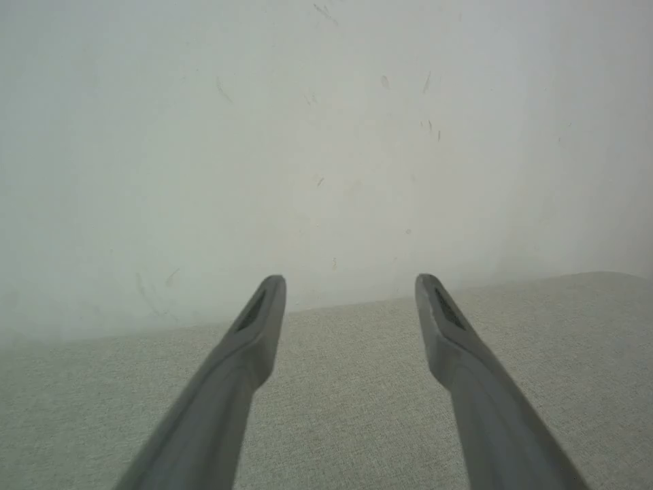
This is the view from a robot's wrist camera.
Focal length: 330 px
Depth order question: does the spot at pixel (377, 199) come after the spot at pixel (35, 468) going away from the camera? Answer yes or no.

Yes.

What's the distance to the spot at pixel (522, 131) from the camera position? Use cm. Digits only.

49.9

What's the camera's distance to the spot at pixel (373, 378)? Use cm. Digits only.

26.5

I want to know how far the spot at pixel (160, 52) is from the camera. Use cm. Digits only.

36.4

